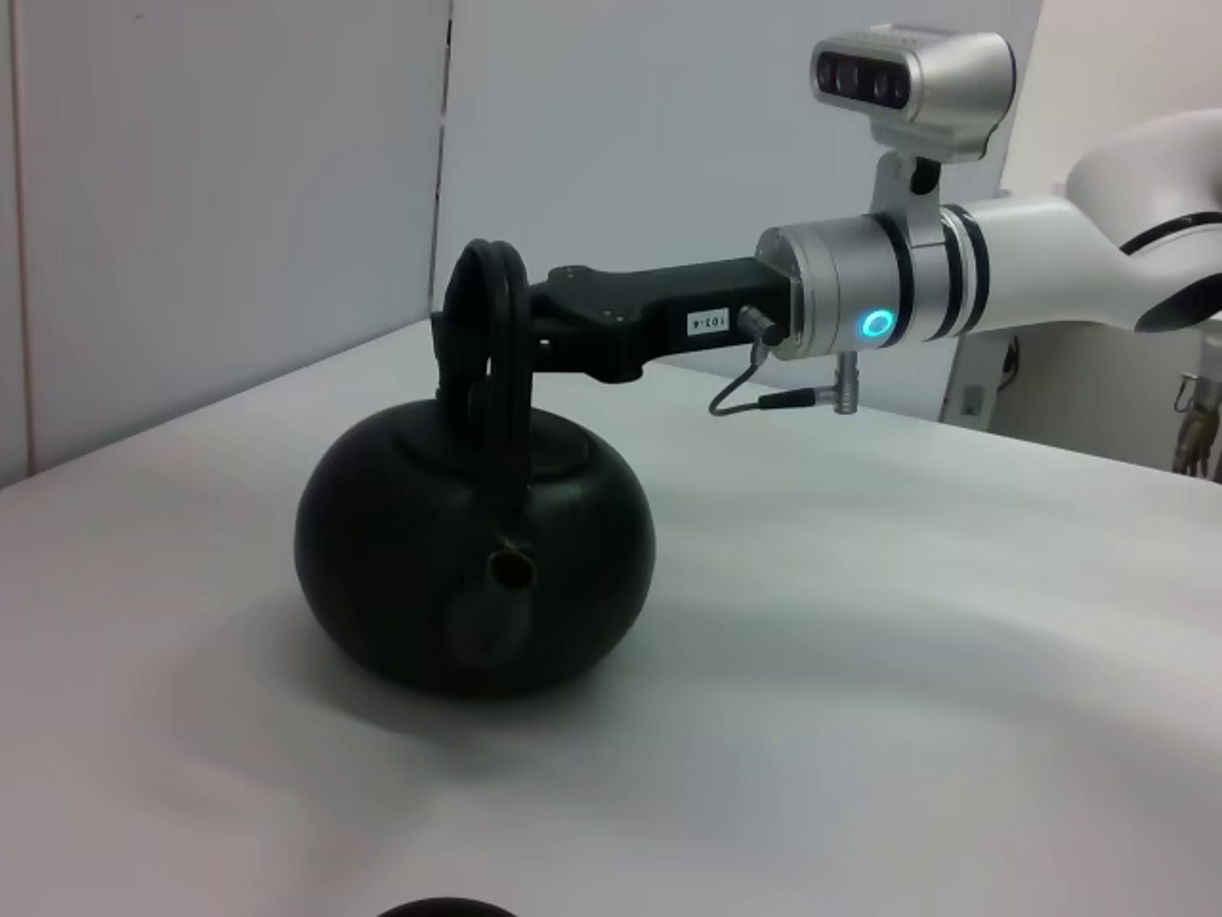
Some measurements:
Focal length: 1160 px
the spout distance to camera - 38 cm
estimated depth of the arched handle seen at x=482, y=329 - 40 cm
